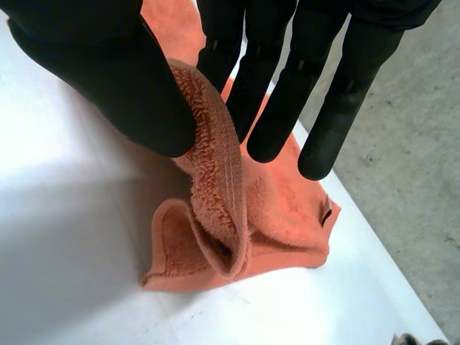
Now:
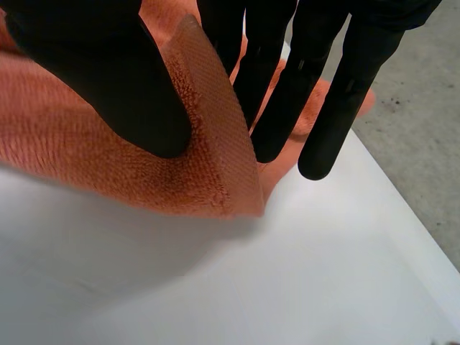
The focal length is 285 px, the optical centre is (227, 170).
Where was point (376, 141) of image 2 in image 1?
[354, 186]
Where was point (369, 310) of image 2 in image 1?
[358, 314]
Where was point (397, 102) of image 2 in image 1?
[370, 159]
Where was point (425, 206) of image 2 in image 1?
[389, 238]
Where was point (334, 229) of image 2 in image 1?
[335, 261]
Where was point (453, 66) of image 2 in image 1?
[409, 138]
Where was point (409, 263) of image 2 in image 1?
[379, 282]
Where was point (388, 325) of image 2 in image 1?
[369, 323]
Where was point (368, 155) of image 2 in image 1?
[349, 197]
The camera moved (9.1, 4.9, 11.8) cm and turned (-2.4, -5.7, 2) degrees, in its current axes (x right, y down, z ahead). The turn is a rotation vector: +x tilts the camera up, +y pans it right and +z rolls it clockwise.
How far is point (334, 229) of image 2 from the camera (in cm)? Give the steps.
Same point in image 1: (335, 261)
Lens distortion: small
With the camera's turn undone = (335, 261) rotated by (2.4, 5.7, -2) degrees = (370, 247)
Disparity in x = 370 - 334 = 36 px
Pixels from centre = 370 - 227 = 143 px
Depth = (focal length × move right - pixels from centre × move ahead) / disparity = (285 × 9.1 - 143 × 11.8) / 36 = (2593.5 - 1687.4) / 36 = 906.1 / 36 = 25.2 cm
